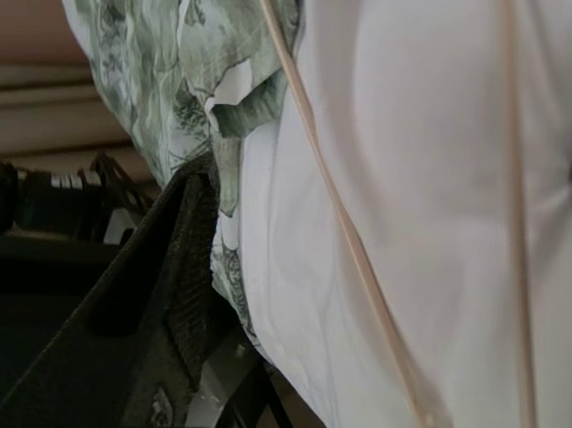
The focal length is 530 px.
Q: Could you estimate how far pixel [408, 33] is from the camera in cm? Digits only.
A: 13.2
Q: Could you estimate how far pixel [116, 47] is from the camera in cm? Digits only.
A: 53.6
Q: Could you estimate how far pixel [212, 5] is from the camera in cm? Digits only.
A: 23.2
